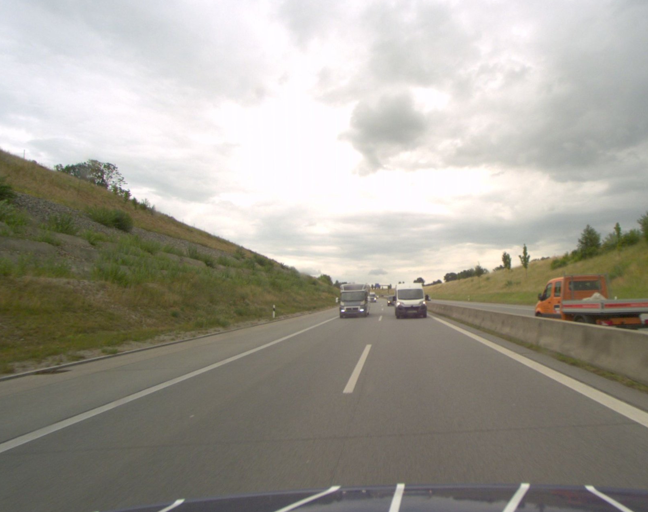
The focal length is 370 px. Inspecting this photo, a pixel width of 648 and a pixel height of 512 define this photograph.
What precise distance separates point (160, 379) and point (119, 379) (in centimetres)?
113

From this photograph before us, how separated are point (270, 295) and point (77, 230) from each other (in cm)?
1675

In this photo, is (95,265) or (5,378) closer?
(5,378)

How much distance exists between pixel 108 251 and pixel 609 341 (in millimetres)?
34256

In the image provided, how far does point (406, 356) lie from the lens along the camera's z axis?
31.6ft

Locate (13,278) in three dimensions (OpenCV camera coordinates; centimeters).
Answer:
(-1138, 104, 1689)

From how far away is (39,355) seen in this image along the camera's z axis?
40.3ft

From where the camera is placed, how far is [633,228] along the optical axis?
149 feet

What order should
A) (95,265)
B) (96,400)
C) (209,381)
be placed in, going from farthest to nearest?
(95,265) > (209,381) > (96,400)

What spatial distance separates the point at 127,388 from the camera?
8.21 meters

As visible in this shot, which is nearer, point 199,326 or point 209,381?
point 209,381

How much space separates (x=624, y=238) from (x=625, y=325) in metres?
50.8

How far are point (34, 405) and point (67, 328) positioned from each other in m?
8.20

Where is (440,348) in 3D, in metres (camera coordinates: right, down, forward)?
(3.52, 2.76, 10.31)

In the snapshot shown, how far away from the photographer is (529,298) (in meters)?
46.8

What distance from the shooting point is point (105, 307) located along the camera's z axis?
1838 cm

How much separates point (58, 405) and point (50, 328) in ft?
27.5

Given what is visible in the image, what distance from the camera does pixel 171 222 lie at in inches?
3295

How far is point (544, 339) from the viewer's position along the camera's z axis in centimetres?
858

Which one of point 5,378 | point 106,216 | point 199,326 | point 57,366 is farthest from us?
point 106,216

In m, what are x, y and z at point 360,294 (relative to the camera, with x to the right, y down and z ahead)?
(3.21, 3.10, 29.29)

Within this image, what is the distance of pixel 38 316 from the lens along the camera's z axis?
48.8 feet

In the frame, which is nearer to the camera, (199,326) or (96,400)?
(96,400)
